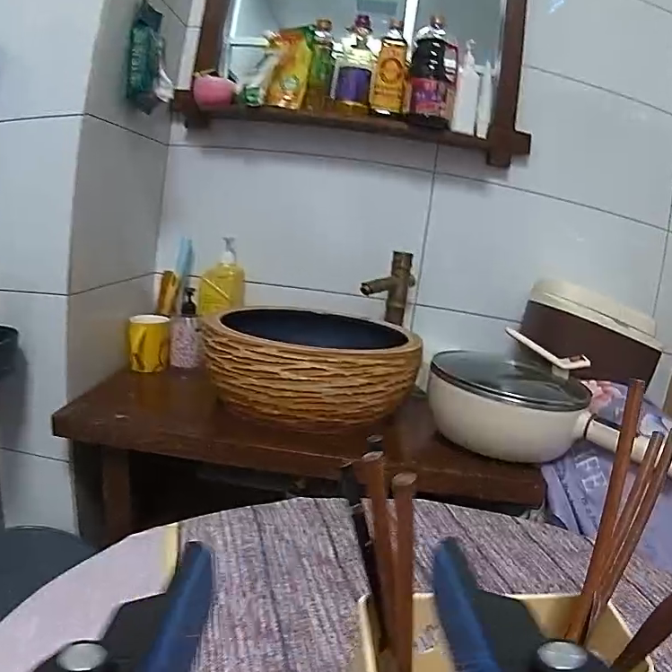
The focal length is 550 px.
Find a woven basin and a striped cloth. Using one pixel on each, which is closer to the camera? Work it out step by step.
Woven basin: pixel (313, 367), depth ≈ 79.6 cm
Striped cloth: pixel (264, 667), depth ≈ 39.0 cm
Compare the depths: 39.0 < 79.6
Closer to the camera: striped cloth
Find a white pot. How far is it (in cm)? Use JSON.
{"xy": [510, 403], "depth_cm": 78.0}
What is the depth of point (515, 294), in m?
1.171
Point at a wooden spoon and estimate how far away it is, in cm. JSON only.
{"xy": [658, 623], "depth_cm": 21.1}
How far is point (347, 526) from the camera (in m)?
0.607
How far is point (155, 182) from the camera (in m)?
1.082
